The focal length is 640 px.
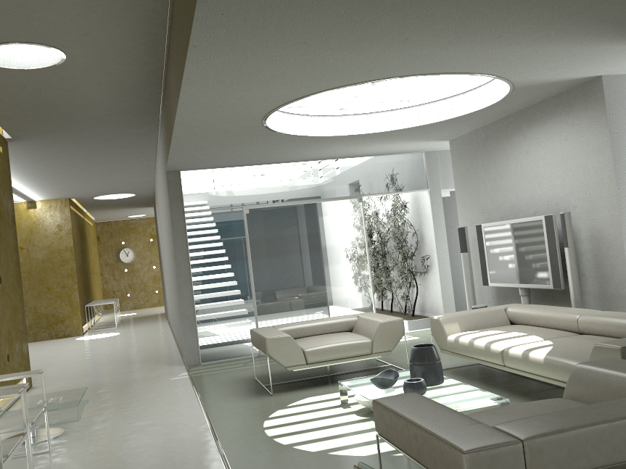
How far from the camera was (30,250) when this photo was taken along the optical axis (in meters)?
15.0

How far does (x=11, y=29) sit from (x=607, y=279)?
5680mm

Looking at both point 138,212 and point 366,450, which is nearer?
point 366,450

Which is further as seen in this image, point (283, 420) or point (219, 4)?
point (283, 420)

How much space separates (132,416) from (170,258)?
15.9 feet

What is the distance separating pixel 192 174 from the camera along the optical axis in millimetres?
8985

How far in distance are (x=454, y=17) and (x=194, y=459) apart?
3.44 meters

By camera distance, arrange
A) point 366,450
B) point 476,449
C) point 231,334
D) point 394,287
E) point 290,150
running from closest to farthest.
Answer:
point 476,449 → point 366,450 → point 290,150 → point 231,334 → point 394,287

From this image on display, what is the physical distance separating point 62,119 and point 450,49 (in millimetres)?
5112

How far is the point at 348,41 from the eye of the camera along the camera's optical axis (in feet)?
13.7

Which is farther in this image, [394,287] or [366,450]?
[394,287]

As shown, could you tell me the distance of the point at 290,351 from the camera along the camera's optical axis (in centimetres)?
640

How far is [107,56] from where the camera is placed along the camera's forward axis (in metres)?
5.70

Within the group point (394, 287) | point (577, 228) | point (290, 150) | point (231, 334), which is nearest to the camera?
point (577, 228)

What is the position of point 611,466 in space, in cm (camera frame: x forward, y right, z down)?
(253, 117, 91)

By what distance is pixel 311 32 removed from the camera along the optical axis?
12.9ft

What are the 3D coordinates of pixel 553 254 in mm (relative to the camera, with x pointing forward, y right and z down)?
(6668, 2479, 210)

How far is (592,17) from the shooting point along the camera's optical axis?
4.29 m

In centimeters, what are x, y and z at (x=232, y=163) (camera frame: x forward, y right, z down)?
(886, -111, -98)

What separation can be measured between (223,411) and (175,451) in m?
1.14

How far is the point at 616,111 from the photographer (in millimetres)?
6053

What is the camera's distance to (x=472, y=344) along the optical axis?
5768 millimetres

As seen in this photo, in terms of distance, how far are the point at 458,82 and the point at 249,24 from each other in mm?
3702
